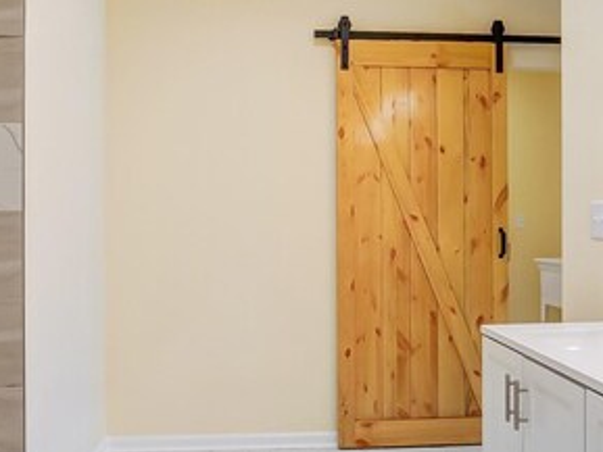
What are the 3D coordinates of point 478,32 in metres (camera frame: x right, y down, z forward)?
(0.98, -1.07, 3.16)

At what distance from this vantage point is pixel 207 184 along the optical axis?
122 inches

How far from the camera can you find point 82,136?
2.65 meters

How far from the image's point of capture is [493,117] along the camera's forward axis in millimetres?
3100

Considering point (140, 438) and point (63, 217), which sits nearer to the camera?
point (63, 217)

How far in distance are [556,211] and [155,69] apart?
268 cm

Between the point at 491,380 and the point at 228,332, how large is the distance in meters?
1.68

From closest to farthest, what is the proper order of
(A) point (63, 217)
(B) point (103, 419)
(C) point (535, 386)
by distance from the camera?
(C) point (535, 386) < (A) point (63, 217) < (B) point (103, 419)

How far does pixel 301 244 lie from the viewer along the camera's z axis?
3114mm

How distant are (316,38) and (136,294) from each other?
5.45ft

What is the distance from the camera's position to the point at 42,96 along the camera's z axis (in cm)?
217

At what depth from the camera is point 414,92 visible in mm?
3081

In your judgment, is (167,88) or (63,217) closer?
(63,217)

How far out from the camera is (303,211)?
311 centimetres

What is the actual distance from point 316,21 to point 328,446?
2.27m

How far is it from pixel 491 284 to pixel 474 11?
1502 millimetres

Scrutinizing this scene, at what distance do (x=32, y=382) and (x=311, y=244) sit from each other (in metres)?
1.52

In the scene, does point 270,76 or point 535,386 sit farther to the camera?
point 270,76

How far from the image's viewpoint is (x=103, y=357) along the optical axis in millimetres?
3023

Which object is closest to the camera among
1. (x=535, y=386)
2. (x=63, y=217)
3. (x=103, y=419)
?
(x=535, y=386)

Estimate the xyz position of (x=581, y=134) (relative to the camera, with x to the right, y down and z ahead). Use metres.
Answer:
(1.04, -0.34, 2.11)

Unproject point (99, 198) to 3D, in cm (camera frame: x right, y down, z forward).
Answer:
(-101, -14, 296)

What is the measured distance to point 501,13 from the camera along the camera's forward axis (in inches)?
124
